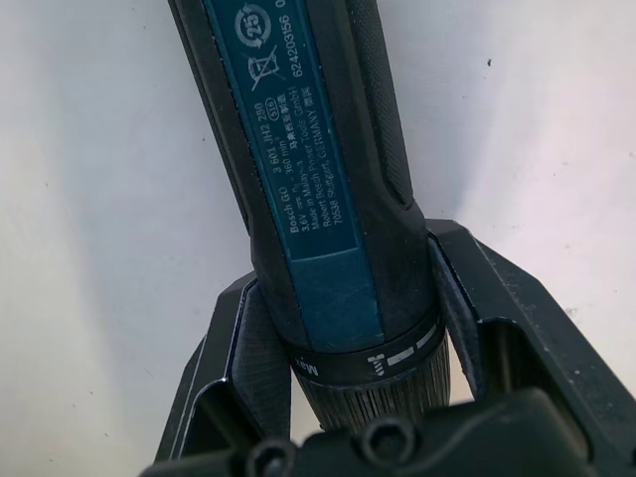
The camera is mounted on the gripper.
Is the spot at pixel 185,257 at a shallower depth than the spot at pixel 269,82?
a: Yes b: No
b
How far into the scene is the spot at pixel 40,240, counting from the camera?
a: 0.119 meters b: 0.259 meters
a
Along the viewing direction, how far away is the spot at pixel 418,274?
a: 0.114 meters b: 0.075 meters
b
